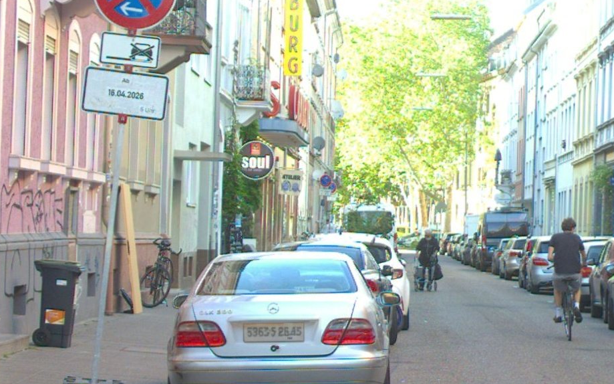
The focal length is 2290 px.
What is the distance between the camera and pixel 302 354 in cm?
1688

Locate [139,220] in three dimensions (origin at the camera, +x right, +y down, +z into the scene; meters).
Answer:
(-2.57, 0.44, 35.24)

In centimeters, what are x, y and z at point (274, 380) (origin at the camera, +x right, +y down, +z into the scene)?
(-24, 138, 1689)

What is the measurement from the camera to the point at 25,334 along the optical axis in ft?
77.5

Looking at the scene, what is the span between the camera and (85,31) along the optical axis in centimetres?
2866

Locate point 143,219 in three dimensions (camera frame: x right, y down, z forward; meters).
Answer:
(-2.53, 0.42, 35.53)

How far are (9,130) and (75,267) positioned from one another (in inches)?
68.3

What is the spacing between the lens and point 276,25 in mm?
66040

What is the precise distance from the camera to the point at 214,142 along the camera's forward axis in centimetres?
4891

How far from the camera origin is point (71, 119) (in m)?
28.2

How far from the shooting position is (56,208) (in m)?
26.8

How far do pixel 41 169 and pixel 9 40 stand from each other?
174 centimetres

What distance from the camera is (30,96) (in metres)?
24.7

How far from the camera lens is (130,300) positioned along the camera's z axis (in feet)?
109

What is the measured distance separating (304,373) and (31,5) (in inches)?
349
